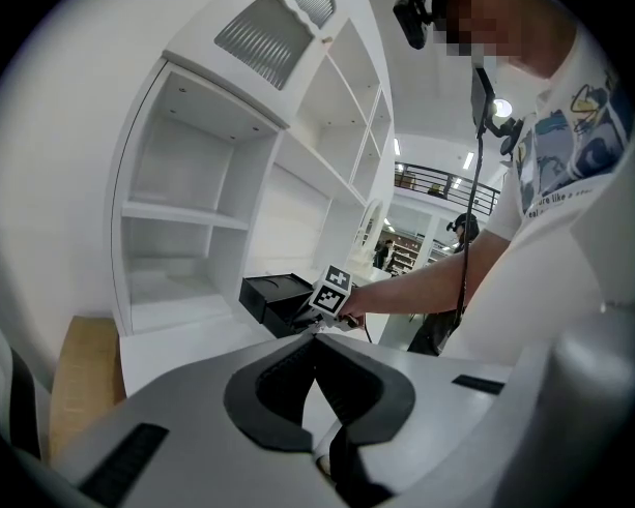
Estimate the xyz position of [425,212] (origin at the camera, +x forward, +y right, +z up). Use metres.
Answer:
(3.673, 2.880, 1.122)

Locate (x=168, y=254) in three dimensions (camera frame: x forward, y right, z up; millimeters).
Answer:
(380, -469, 3)

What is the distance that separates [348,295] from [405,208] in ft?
15.910

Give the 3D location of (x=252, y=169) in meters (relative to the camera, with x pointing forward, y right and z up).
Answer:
(0.354, -0.165, 0.217)

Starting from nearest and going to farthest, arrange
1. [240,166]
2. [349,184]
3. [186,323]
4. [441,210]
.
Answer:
[186,323] < [240,166] < [349,184] < [441,210]

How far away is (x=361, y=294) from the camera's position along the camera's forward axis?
0.308 meters

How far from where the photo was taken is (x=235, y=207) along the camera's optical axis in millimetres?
387

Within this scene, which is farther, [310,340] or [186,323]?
[186,323]

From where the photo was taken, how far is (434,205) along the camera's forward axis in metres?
3.536

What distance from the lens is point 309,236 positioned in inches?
37.68

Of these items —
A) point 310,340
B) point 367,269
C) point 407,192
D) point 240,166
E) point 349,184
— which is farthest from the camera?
point 407,192

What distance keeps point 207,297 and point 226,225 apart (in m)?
0.251

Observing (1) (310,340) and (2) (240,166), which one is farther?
(2) (240,166)

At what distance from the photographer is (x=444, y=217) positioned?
341.5 cm

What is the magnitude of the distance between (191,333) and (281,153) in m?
0.582

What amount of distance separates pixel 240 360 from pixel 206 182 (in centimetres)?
53.8

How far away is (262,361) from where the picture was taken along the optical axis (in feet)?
0.215

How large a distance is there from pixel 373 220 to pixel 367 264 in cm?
60.3

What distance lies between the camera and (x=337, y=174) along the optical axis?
550 mm

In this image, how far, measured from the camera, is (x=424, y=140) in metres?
3.620

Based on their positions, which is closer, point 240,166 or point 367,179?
point 240,166

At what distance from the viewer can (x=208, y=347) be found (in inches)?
10.33

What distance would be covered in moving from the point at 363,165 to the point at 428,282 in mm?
885
